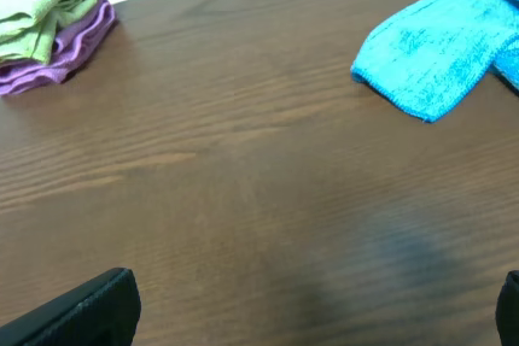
In which lateral direction, left or right, does the blue cloth at (x=513, y=18) sit relative to the gripper?
A. right
B. left
A
How far forward is the blue cloth at (x=513, y=18), measured from the fingertips along where the gripper points?
A. 28.0 cm
B. 53.0 cm
A
